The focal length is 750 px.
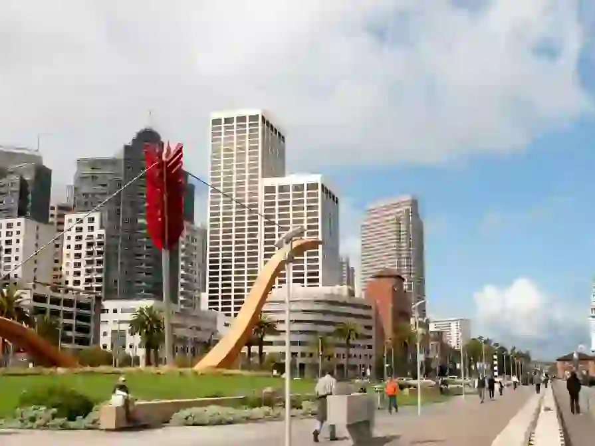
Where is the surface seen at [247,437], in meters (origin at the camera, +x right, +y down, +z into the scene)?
(-1.28, 5.49, 19.19)

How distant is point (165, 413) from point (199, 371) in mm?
21543

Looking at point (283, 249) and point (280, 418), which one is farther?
point (280, 418)

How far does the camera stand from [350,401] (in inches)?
633

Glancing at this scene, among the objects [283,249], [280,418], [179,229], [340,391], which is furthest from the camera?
[179,229]

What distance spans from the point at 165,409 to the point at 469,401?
97.8 ft

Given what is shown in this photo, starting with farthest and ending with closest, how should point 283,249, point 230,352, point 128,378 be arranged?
point 230,352, point 128,378, point 283,249

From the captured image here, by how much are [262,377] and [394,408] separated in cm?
1737

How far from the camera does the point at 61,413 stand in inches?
847

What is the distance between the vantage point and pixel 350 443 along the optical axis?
17.1 m

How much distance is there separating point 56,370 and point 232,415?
87.5ft

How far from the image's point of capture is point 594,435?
21.9 meters

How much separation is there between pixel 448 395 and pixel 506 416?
3366 cm

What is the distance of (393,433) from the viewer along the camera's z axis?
20799 mm

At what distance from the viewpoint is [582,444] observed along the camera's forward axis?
1947 cm

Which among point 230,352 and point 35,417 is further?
point 230,352

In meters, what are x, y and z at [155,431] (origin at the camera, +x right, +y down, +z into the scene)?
(-3.97, 5.82, 20.83)

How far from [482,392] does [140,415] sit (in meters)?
30.3

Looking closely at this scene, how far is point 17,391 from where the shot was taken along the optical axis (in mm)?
31080

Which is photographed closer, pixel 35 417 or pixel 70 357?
pixel 35 417

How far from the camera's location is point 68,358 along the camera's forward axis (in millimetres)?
56793

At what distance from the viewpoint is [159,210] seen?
190 feet

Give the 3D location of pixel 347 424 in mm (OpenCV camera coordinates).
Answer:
(1063, 4302, 15998)
